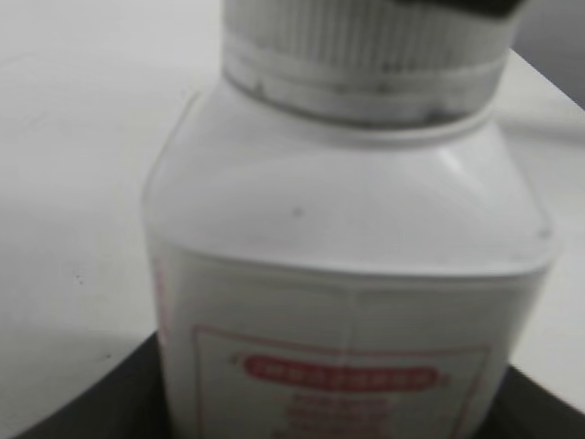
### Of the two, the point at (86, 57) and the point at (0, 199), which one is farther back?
the point at (86, 57)

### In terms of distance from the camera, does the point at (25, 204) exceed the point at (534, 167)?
no

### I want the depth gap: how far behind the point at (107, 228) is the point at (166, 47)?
18.4 centimetres

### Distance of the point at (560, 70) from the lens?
60.3 centimetres

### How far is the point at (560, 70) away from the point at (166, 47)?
50.1 centimetres

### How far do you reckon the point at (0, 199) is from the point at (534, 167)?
27.0 centimetres

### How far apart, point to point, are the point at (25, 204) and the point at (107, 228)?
3.4 centimetres

